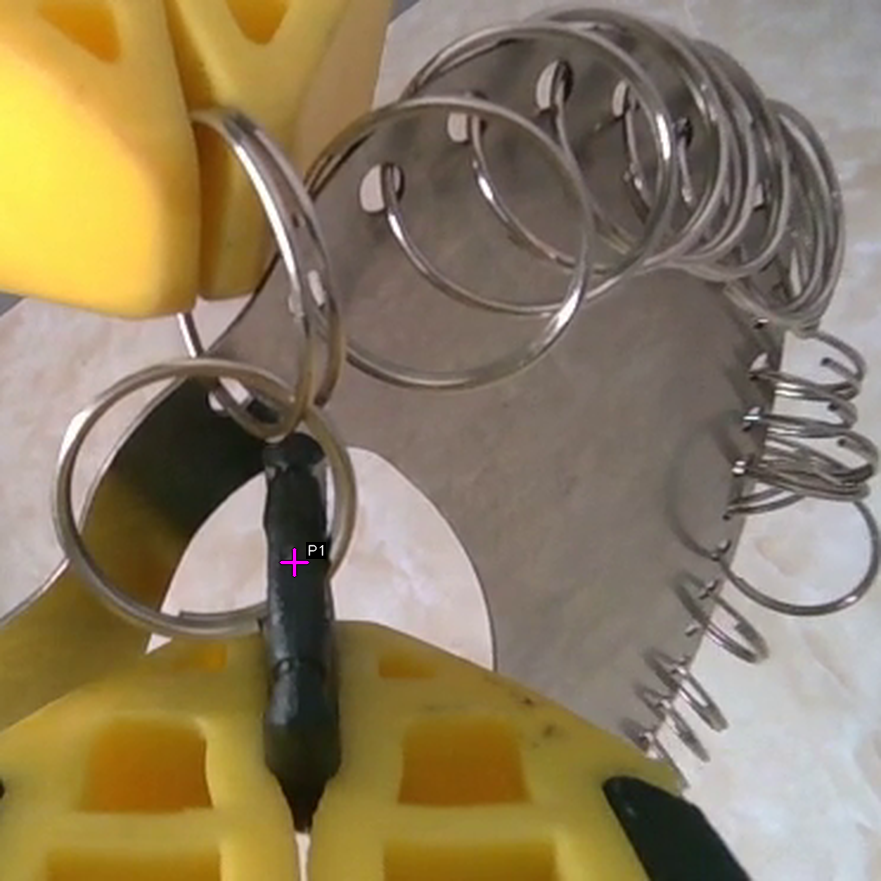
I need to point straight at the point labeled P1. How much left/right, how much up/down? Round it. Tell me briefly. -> 0 cm to the left and 2 cm up, roughly.
